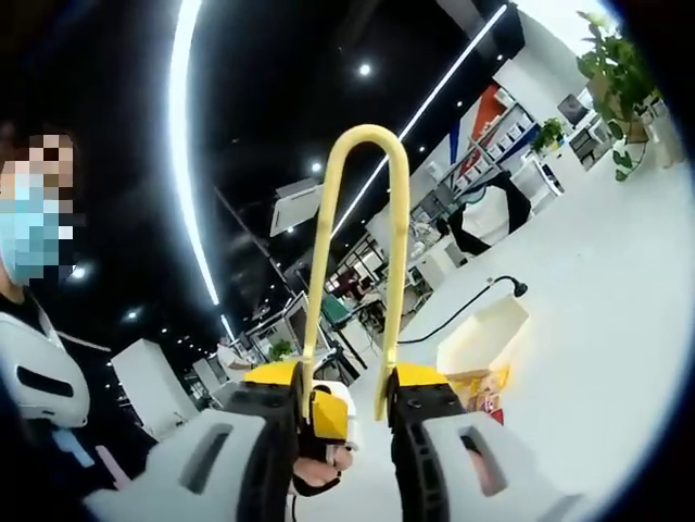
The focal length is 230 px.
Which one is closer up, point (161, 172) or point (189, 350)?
Point (161, 172), it seems.
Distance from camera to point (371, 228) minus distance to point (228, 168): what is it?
It's 321 centimeters deeper.
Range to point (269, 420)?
Estimated at 6 centimeters.
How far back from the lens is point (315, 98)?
Its depth is about 219 centimeters.
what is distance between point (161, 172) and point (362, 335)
It comes to 267 centimeters.
